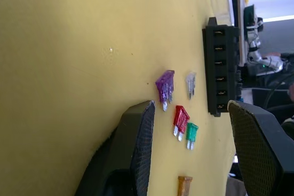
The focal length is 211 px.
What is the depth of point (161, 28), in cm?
12.7
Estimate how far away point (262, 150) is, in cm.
6.6
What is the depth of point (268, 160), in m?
0.062
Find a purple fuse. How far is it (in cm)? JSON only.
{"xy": [165, 85], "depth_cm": 12.1}
